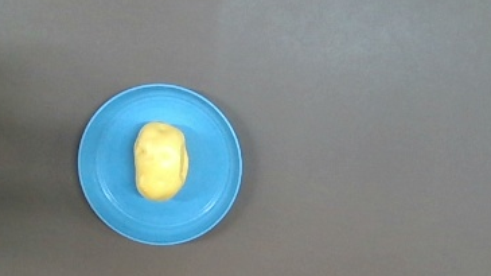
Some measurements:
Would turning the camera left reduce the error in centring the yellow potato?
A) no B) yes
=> B
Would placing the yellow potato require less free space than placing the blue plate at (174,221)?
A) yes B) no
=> A
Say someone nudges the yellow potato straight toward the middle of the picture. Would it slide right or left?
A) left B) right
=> B
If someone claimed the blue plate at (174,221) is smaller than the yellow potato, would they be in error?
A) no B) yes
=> B
